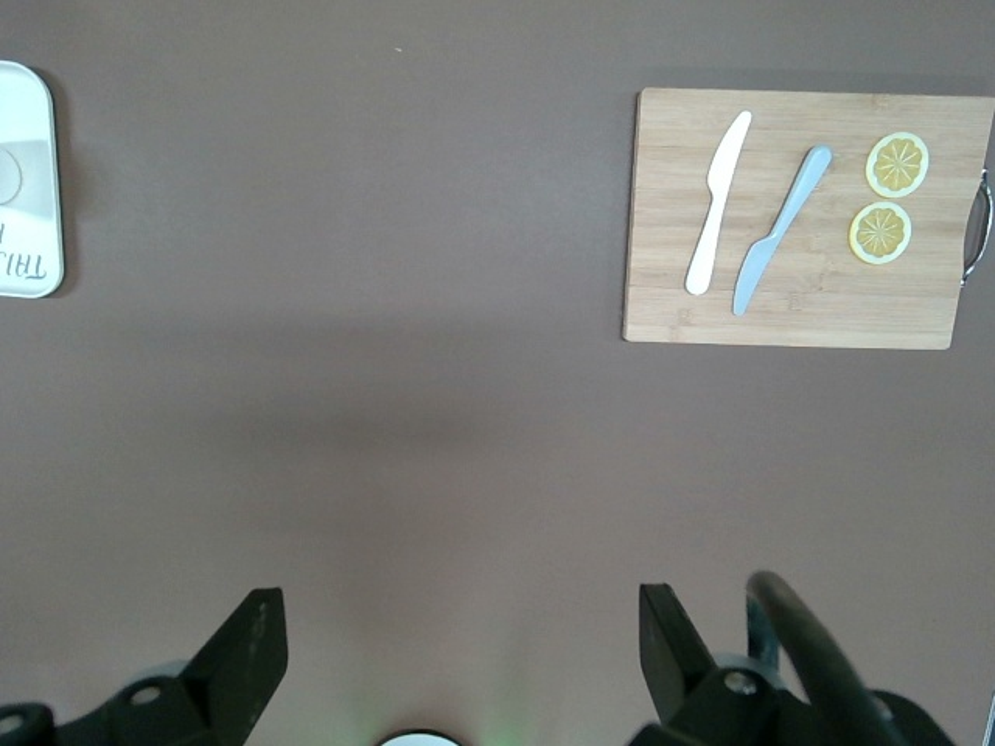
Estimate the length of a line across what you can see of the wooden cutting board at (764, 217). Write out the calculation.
Real span ≈ 32.4 cm
Edges: (632, 213), (966, 224)
Apparent span = sqrt((966 - 632)^2 + (224 - 213)^2) = 334 px
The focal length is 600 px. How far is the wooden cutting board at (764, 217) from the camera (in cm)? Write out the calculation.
Depth = focal length * real span / apparent span = 600 * 32.4 / 334 = 58.2 cm
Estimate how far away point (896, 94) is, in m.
0.561
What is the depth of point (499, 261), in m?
0.599
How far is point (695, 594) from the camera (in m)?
0.665
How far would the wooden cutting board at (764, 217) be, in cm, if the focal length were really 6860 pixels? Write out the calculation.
Depth = focal length * real span / apparent span = 6860 * 32.4 / 334 = 665.5 cm
